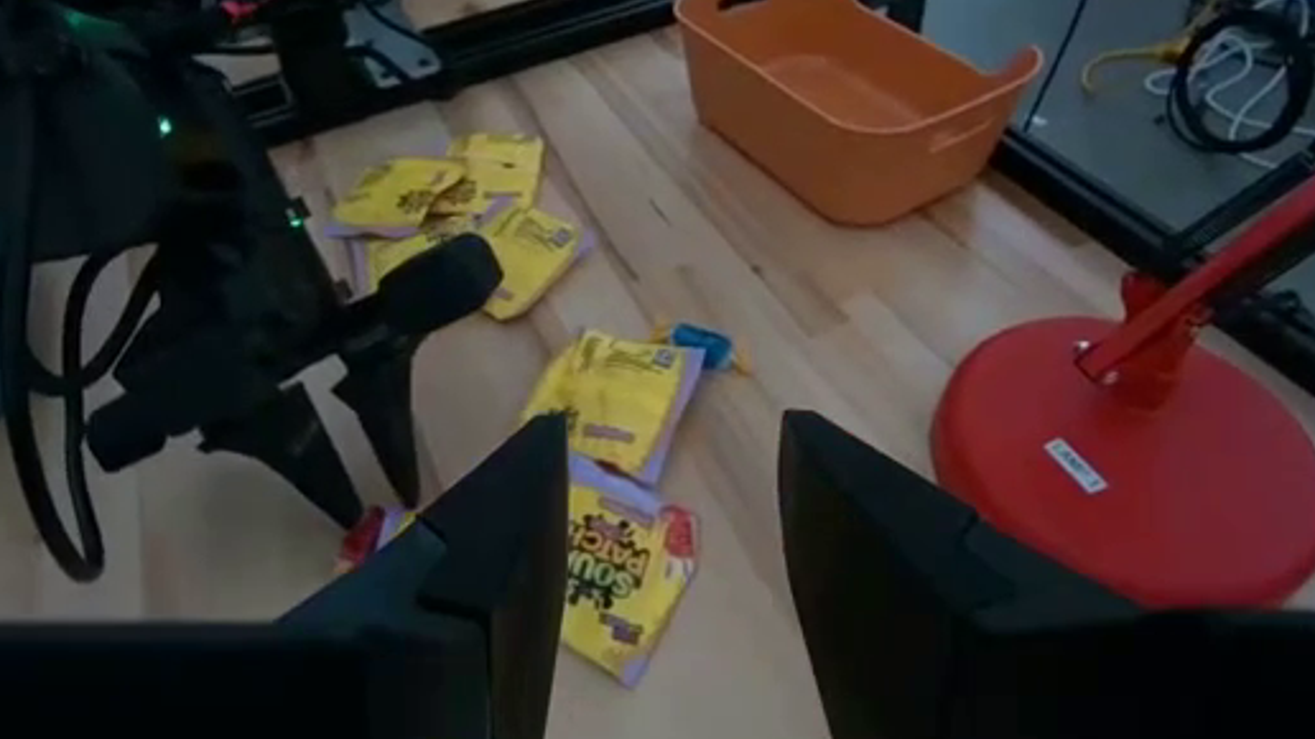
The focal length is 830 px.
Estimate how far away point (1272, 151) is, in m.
1.72
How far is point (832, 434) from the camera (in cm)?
9.5
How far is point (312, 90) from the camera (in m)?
0.60
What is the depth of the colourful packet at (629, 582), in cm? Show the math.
Real span ≈ 8.1 cm
Edges: (626, 684), (633, 485)
Apparent span = √((633 − 626)² + (684 − 485)²) = 199 px
Depth = focal length × real span ÷ apparent span = 830 × 8.1 ÷ 199 = 33.8 cm
